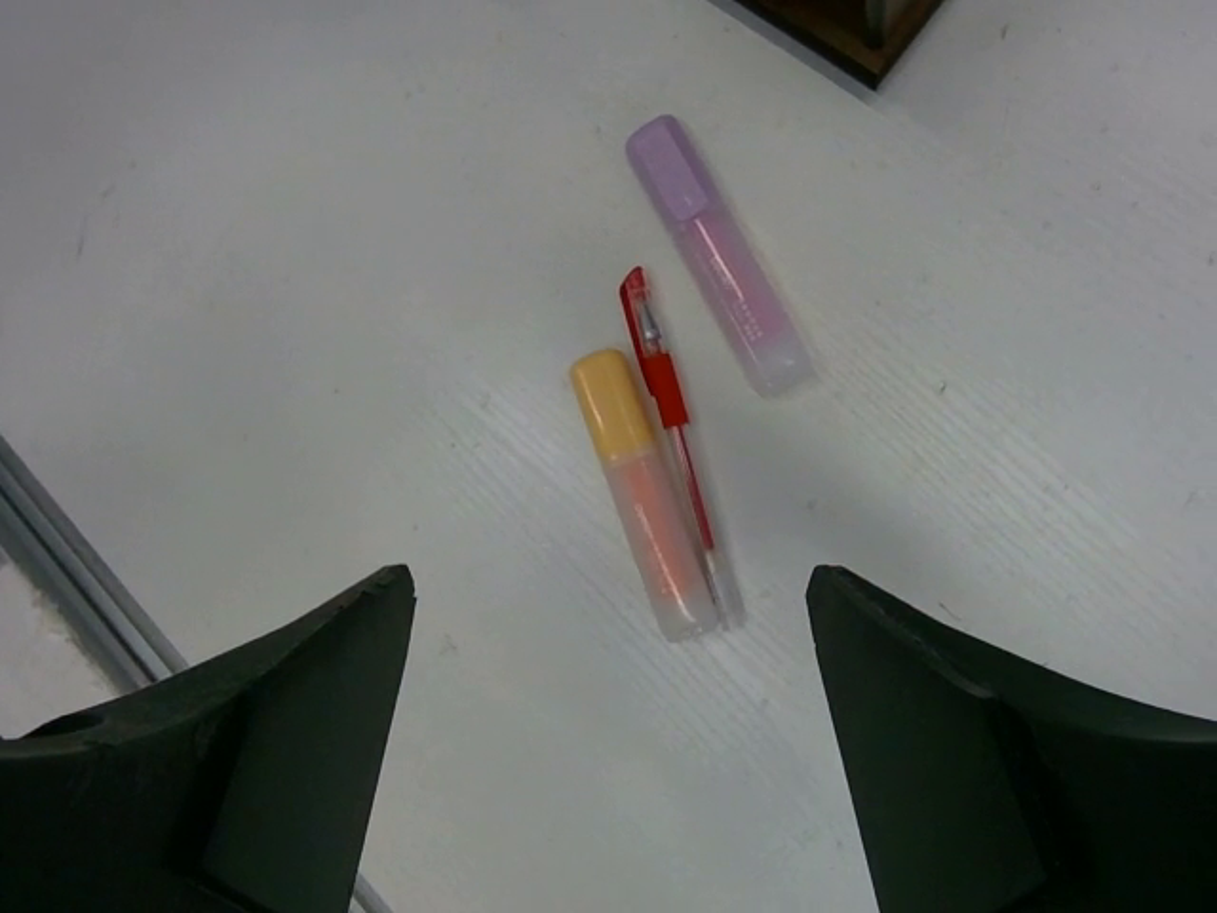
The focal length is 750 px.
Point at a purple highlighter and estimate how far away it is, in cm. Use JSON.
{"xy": [750, 312], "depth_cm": 28.0}
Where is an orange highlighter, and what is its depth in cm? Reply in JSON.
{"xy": [632, 457], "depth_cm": 29.0}
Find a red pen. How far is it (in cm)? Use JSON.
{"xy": [656, 366], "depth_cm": 29.4}
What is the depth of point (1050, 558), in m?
0.260
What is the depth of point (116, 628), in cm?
39.0
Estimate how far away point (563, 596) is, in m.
0.314
